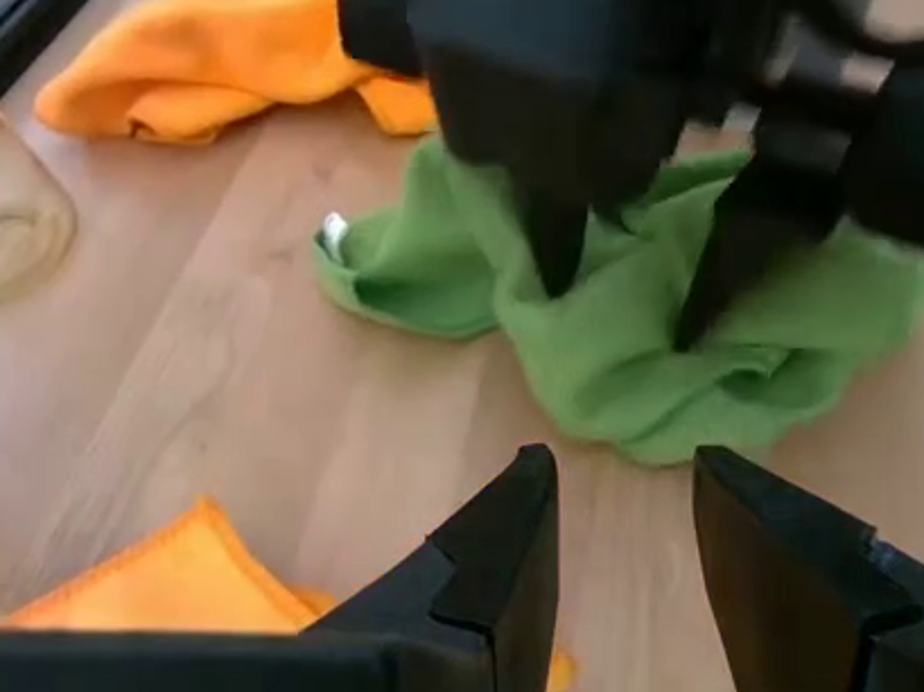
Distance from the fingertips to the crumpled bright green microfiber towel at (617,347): 5 inches.
